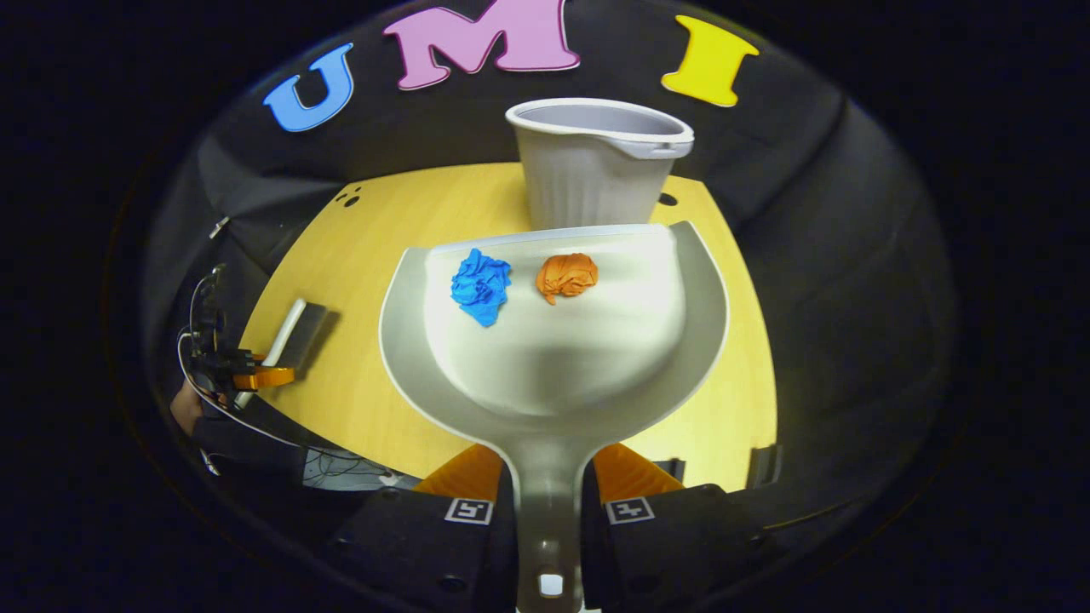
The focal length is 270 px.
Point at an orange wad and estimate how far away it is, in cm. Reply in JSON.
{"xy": [568, 275], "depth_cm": 15.4}
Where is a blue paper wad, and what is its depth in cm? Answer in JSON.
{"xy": [482, 284], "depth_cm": 16.4}
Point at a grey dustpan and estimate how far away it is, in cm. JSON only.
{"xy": [554, 367], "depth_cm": 14.9}
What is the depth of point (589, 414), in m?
0.13
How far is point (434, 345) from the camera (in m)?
0.16
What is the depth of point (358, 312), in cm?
24.5
